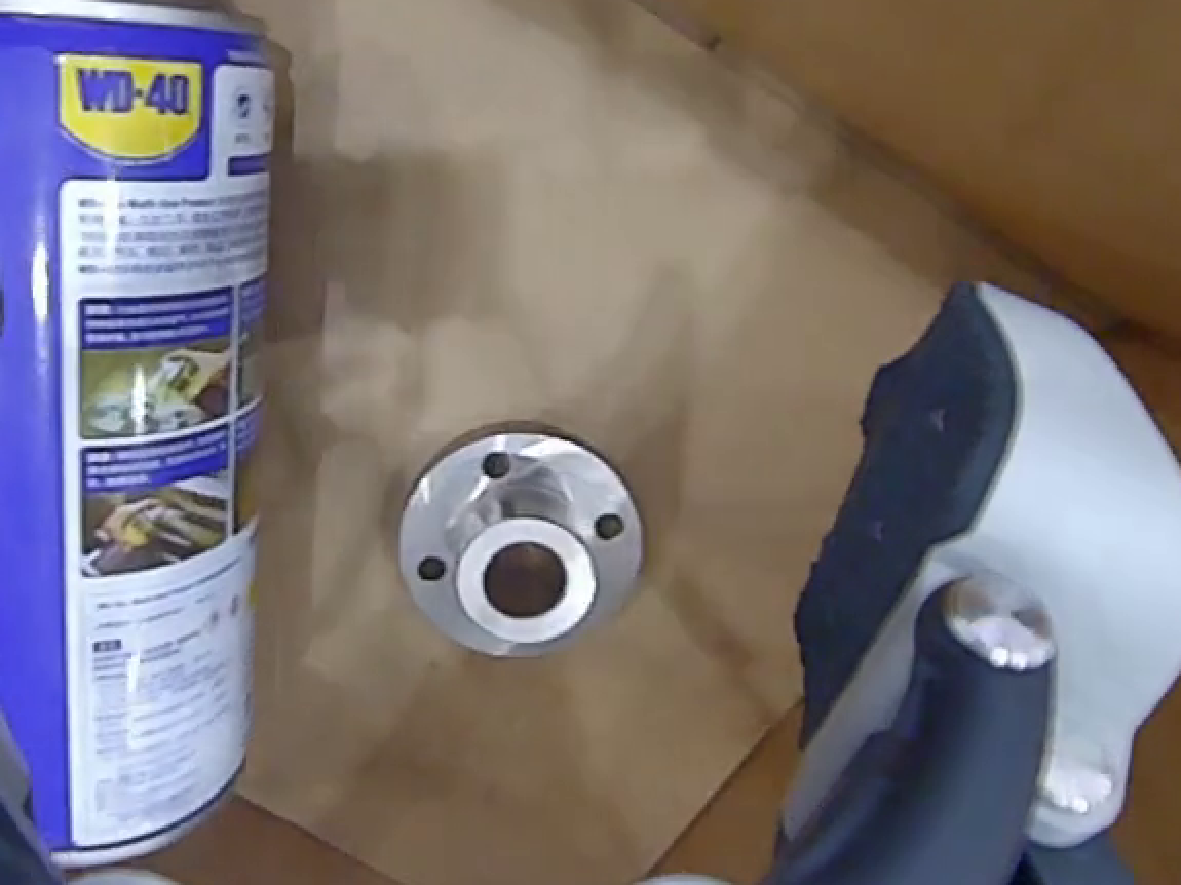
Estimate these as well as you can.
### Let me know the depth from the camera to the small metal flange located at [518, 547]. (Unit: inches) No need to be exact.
9

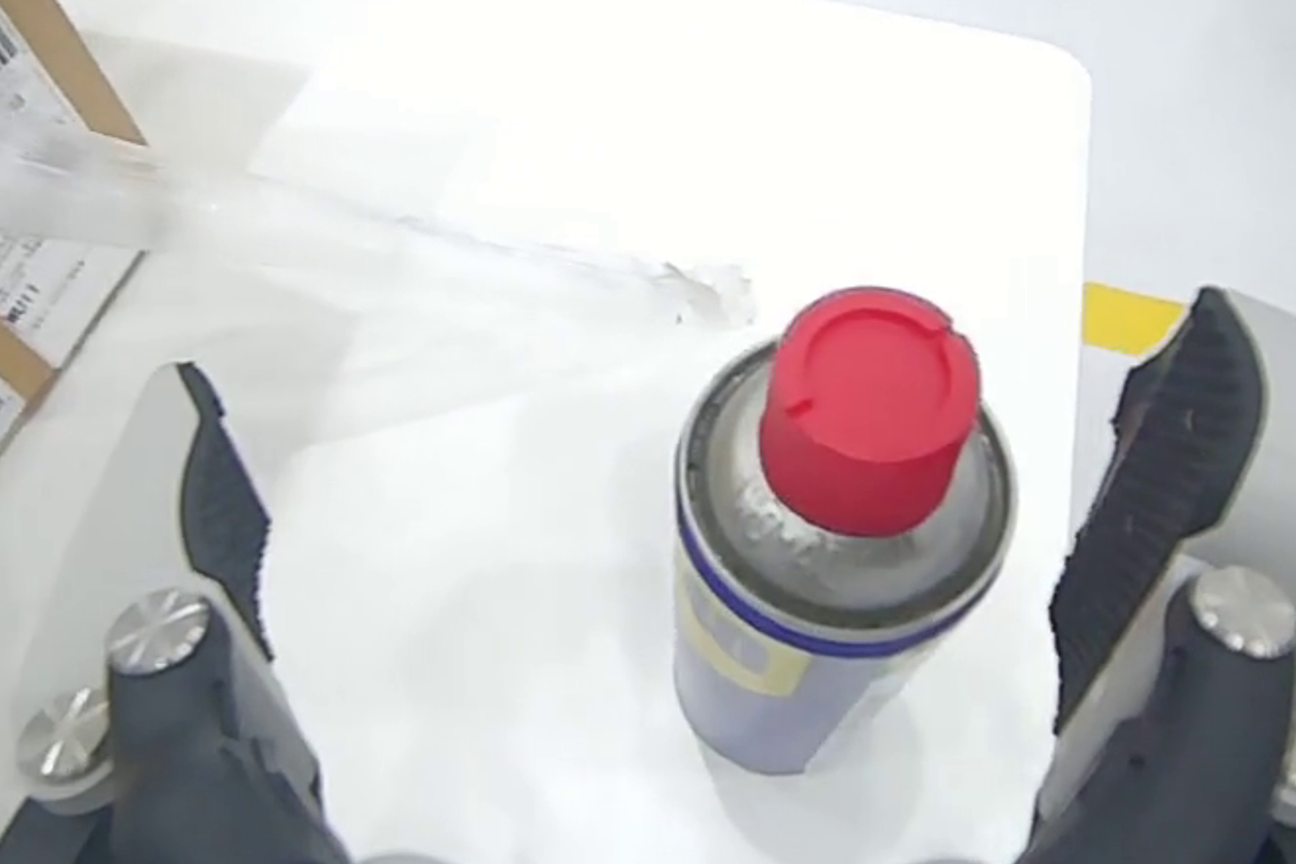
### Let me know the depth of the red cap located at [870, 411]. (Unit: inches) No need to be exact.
6

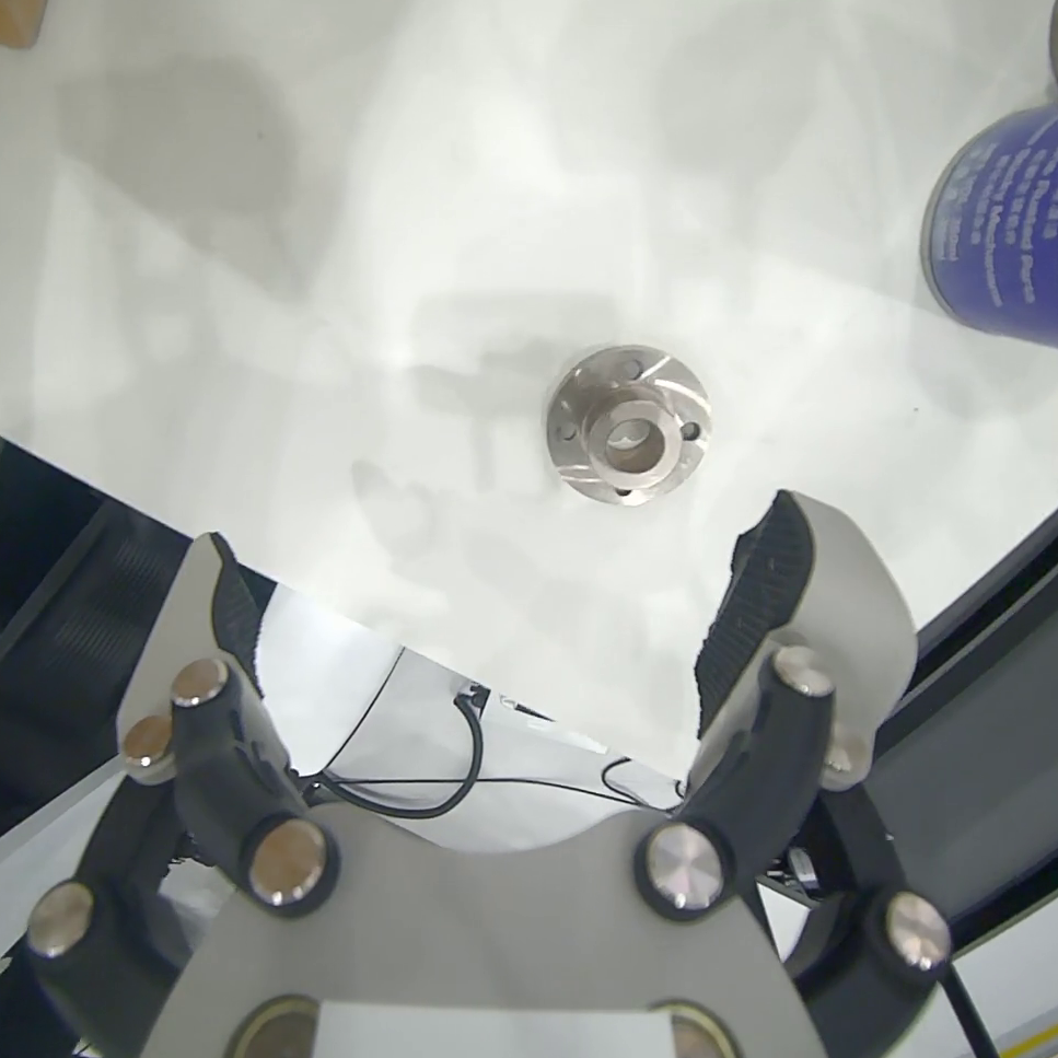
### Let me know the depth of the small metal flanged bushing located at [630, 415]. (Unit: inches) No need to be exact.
7

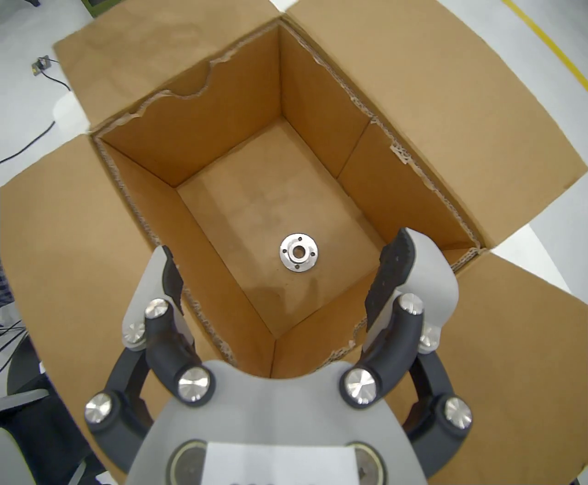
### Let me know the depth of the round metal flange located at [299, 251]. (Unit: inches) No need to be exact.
13

